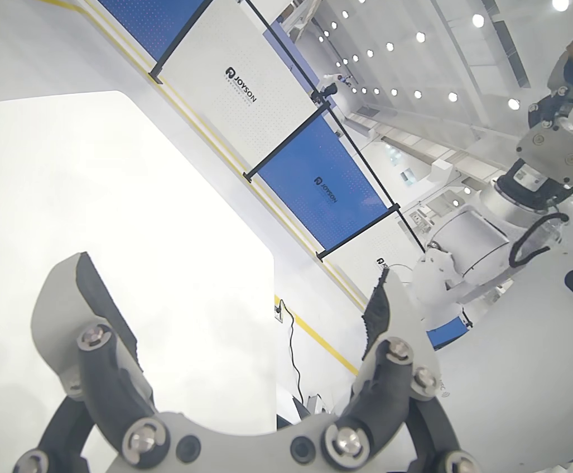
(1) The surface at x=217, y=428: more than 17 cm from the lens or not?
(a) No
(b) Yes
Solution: b
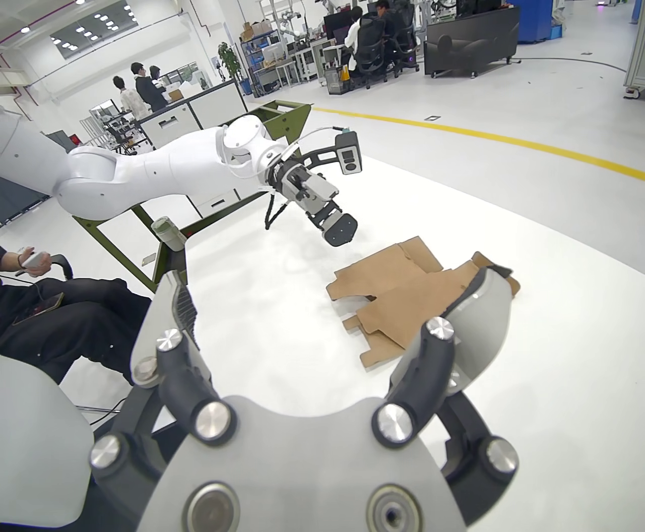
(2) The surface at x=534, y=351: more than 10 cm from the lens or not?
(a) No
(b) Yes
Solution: b
